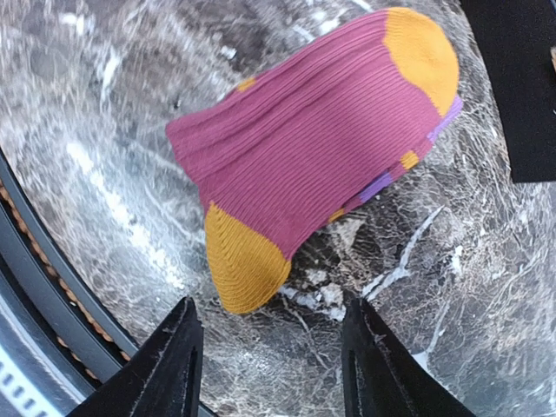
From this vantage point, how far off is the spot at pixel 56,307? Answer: Looks like 13.1 cm.
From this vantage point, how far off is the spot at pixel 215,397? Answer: Looks like 14.3 cm.
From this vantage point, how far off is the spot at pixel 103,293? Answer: Looks like 13.5 cm.
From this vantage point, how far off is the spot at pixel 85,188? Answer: Looks like 13.4 cm.
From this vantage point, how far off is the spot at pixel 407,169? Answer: Looks like 14.7 cm.
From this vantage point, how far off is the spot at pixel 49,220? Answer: Looks like 13.1 cm.
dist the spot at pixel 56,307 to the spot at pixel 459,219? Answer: That's roughly 24.3 cm.
